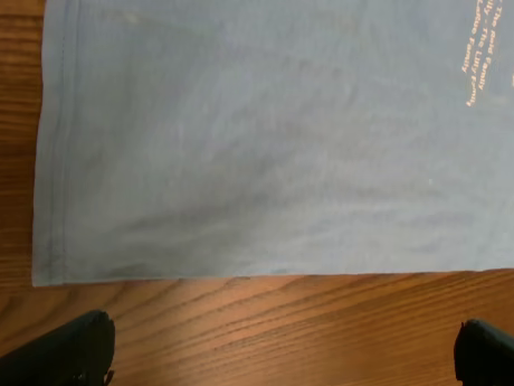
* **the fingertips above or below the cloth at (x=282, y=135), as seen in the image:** below
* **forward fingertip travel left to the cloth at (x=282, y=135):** 5.9 inches
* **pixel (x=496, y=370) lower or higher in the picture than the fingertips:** lower
